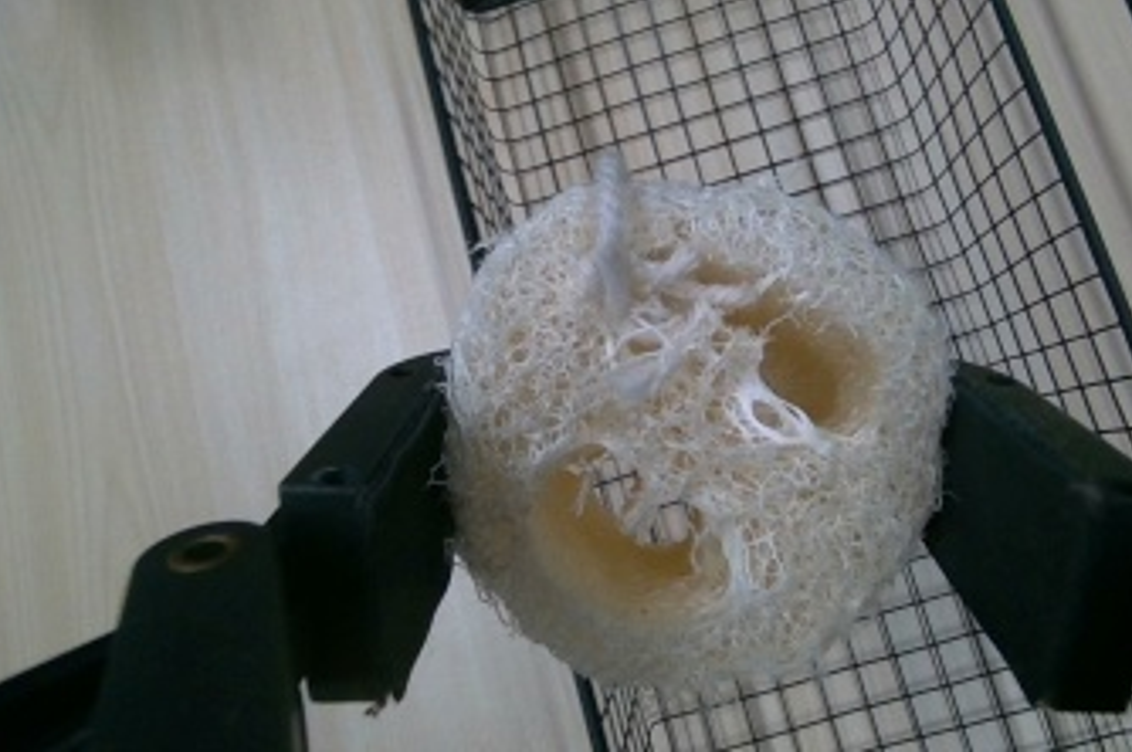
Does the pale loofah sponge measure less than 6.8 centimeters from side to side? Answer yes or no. yes
